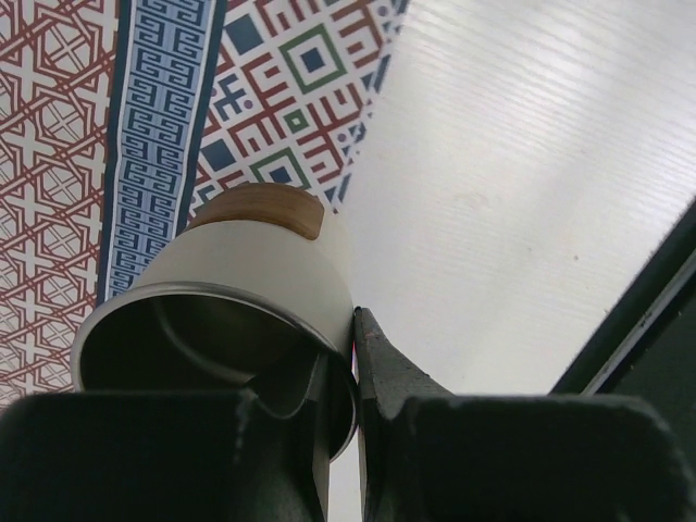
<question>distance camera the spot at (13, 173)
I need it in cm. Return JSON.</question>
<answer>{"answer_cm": 24.1}</answer>
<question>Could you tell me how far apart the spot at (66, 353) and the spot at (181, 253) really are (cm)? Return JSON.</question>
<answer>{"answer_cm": 25.5}</answer>
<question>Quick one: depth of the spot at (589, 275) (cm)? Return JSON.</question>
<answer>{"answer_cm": 26.2}</answer>
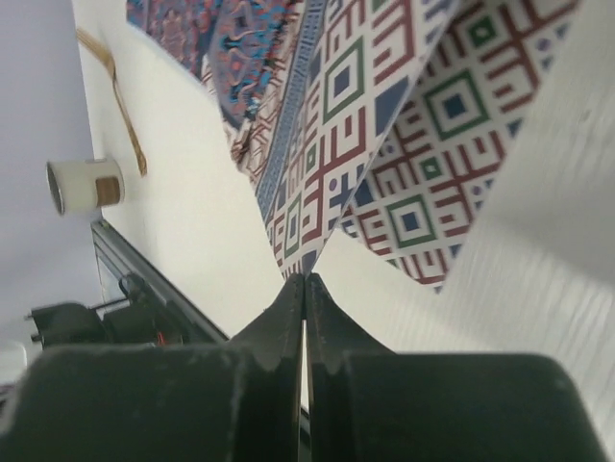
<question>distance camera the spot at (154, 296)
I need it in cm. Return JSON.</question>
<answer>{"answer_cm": 53.2}</answer>
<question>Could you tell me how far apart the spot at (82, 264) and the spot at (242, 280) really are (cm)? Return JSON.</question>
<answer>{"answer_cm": 57.7}</answer>
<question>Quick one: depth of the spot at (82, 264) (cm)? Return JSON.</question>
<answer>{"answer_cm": 76.2}</answer>
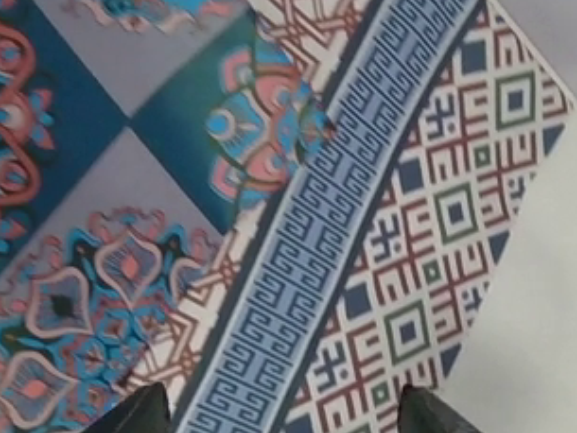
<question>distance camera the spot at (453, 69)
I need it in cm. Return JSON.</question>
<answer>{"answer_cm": 34.4}</answer>
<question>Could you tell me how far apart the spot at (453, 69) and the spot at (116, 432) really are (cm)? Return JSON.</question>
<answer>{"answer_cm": 27.3}</answer>
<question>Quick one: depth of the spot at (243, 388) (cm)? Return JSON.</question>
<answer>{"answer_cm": 28.8}</answer>
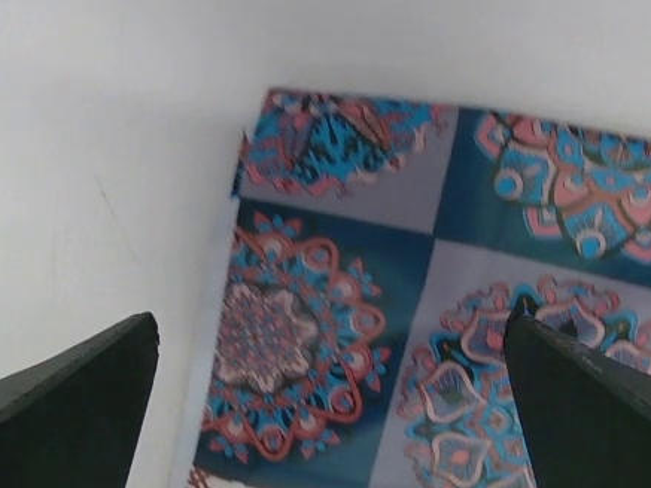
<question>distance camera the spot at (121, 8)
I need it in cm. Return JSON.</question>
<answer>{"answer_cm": 25.5}</answer>
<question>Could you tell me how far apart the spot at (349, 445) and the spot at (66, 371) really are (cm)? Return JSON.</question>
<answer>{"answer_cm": 15.5}</answer>
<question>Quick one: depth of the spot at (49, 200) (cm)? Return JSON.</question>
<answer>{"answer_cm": 26.4}</answer>
